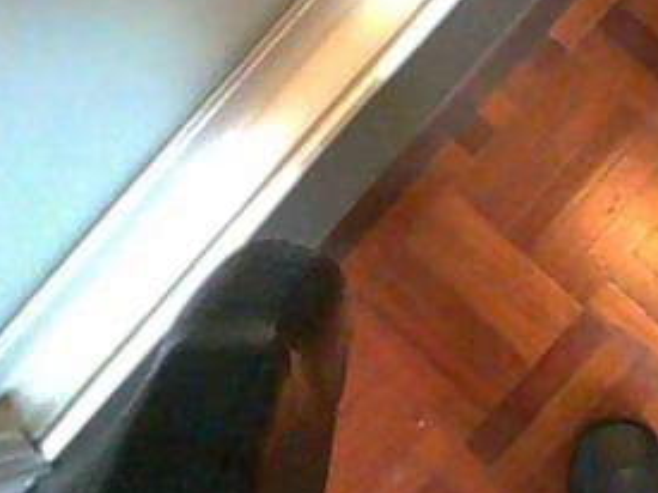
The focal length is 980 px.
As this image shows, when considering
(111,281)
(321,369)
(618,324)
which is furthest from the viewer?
(618,324)

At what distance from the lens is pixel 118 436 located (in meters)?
0.071

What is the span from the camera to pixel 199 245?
1.837 ft

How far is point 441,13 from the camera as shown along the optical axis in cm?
55.3

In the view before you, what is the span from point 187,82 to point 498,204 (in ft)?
0.793

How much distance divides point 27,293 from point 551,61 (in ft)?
1.170

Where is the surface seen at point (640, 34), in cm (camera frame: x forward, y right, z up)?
(63.8, 21.0, 14.5)

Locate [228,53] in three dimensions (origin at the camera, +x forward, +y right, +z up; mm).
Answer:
(506, -49, 97)

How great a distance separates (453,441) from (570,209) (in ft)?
0.567

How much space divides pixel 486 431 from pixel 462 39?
0.836 ft

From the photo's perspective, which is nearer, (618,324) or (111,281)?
(111,281)

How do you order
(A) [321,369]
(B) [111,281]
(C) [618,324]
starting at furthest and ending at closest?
(C) [618,324] > (B) [111,281] > (A) [321,369]

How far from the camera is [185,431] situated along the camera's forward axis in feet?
0.226

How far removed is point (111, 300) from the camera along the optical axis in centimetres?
55.6

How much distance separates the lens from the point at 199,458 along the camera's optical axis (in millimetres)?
66

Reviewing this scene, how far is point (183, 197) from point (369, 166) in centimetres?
10.8

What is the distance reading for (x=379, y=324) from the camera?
2.152ft

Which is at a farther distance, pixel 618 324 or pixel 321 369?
pixel 618 324

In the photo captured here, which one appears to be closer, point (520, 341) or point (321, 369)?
point (321, 369)

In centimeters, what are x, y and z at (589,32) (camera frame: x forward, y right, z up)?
(64.5, 17.7, 14.6)

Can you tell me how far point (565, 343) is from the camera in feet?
2.075

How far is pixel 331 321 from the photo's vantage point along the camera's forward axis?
0.095 m

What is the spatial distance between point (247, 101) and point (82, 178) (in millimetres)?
98
